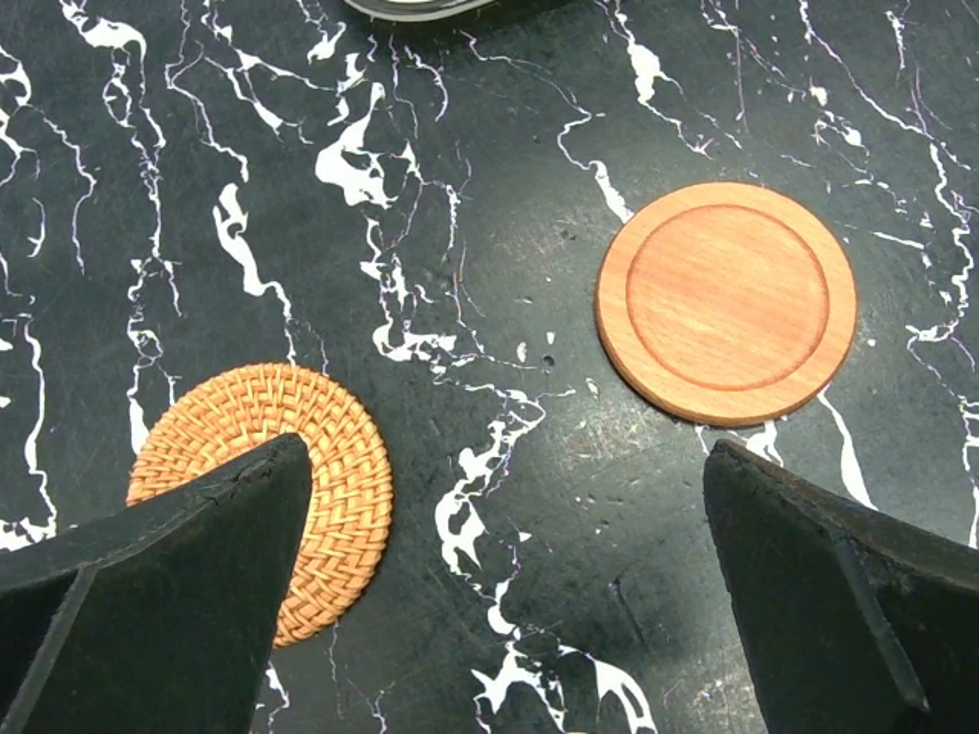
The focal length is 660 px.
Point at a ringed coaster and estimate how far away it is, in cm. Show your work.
Position in the image: (728, 289)
Edges: (597, 304), (855, 304)
Size in pixels = 855 - 597 = 258 px
True size ≈ 8.9 cm
Depth = focal length * true size / size in pixels = 660 * 8.9 / 258 = 22.8 cm
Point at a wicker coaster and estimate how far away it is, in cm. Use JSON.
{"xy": [263, 401], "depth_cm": 23.8}
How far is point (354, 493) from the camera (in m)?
0.226
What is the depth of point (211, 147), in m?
0.275
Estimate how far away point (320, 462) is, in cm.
22.9
